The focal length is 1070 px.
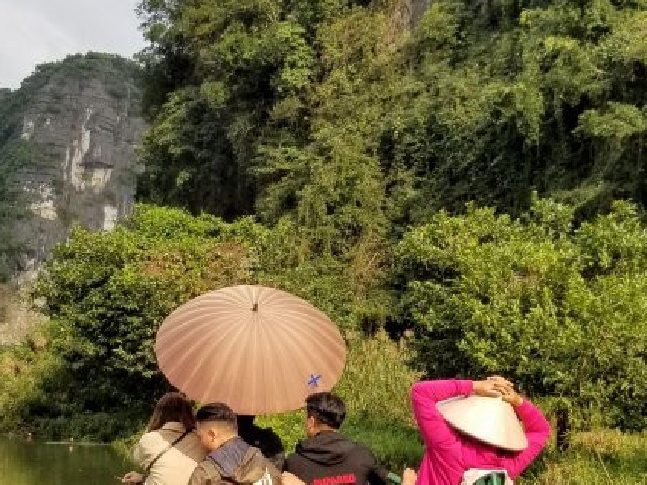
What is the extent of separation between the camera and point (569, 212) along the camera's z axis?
45.9ft

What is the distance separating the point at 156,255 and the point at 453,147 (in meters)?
7.05

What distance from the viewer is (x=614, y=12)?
19.9 m

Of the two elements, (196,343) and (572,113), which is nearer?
(196,343)

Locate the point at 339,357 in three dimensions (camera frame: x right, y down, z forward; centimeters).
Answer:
(11, 78, 719)

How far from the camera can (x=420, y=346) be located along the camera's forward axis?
13.5 meters

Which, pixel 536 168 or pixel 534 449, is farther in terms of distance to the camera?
pixel 536 168

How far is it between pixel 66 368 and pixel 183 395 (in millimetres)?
18277

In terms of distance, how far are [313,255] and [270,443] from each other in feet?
57.6

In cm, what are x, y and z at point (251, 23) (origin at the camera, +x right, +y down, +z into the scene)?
(-202, -612, 3059)

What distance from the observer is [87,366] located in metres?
22.7

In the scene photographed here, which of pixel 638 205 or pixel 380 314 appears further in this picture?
pixel 380 314

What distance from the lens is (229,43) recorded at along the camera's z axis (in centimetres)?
2968

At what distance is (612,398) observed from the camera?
11360mm

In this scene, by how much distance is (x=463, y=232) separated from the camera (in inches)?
566

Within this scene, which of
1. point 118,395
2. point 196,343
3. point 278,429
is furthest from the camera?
point 118,395

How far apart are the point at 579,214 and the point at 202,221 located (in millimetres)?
9287

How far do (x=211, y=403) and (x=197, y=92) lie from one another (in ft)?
87.0

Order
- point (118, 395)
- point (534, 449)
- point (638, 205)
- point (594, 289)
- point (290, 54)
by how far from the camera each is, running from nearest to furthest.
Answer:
point (534, 449) → point (594, 289) → point (638, 205) → point (118, 395) → point (290, 54)

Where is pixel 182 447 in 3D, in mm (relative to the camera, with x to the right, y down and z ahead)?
(-927, 1352, 6984)

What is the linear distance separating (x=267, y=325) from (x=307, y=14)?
23.4 meters

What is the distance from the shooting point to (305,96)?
28109mm

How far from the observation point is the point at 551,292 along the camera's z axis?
11622 mm
